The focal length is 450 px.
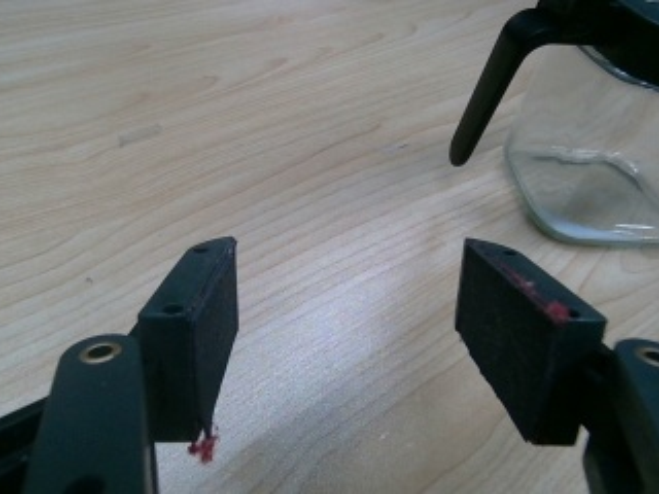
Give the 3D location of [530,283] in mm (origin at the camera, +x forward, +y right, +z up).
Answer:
(81, 35, -6)

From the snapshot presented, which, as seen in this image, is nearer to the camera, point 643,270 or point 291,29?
point 643,270

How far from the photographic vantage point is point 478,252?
3.73 inches

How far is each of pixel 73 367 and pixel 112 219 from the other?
5.05 inches

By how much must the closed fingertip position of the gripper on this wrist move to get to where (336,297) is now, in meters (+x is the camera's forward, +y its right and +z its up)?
(0.043, -0.001, -0.010)

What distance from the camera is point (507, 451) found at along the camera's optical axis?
0.125 metres

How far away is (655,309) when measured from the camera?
0.165m

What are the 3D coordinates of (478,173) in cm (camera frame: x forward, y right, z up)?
(21.5, 7.0, 3.5)

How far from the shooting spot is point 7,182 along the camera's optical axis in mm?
185

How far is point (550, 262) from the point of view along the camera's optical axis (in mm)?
177

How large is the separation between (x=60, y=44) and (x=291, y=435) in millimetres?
293

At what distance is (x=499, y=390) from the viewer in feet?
0.283

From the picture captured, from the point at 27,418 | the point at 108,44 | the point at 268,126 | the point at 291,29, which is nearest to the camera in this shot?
the point at 27,418

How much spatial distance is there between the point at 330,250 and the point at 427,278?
0.123 ft

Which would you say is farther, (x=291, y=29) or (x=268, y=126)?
(x=291, y=29)

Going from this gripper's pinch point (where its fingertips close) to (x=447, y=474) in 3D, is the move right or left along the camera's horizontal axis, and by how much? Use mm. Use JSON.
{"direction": "right", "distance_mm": 28}

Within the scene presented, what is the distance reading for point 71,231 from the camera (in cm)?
16.8

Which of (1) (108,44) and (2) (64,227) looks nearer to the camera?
(2) (64,227)

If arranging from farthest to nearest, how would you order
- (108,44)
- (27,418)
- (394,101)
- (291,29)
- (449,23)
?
(449,23)
(291,29)
(108,44)
(394,101)
(27,418)

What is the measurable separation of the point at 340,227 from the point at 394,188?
37mm

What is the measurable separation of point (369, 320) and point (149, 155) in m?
0.131

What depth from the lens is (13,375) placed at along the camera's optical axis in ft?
0.416

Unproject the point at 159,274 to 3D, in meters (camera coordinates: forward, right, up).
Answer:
(0.157, -0.061, -0.010)

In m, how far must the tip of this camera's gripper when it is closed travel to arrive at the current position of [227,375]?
0.050

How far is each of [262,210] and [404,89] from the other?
5.37 inches

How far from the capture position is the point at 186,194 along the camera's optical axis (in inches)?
7.41

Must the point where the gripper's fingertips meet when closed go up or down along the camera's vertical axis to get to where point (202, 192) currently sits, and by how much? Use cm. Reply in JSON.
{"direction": "up", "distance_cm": 3.1}
